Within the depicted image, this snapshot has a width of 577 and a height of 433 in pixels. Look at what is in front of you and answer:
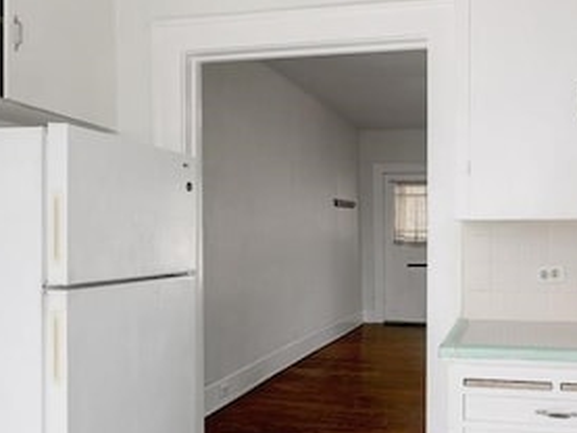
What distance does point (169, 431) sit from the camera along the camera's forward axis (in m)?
2.44

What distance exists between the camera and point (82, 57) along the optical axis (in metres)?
2.70

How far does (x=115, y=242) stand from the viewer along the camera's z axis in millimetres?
2140

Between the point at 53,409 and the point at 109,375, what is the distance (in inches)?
8.4

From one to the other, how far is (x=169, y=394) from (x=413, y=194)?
637cm

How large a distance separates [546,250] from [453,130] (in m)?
0.59

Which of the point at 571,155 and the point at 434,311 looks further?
the point at 434,311

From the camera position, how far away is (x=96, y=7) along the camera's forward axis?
2.82 m

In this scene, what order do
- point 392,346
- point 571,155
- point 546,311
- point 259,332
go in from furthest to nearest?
point 392,346, point 259,332, point 546,311, point 571,155

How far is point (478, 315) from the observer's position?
2291 mm

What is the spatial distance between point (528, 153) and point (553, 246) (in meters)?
0.50

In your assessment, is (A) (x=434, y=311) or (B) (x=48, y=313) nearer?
(B) (x=48, y=313)

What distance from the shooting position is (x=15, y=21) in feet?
7.83

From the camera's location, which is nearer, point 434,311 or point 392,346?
point 434,311

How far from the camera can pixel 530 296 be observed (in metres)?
2.23

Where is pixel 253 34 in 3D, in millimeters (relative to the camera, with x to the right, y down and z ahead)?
(-121, -750, 2724)

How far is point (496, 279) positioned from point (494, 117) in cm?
67

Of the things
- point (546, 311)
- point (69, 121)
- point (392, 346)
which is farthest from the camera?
point (392, 346)

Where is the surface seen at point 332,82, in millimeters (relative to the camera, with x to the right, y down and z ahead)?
(439, -1209, 5767)

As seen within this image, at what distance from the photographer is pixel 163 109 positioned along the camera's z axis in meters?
2.85

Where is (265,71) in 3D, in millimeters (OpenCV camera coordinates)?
(-137, -1139, 5170)

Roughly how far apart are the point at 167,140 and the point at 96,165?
805 millimetres

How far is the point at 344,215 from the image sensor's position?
766 cm
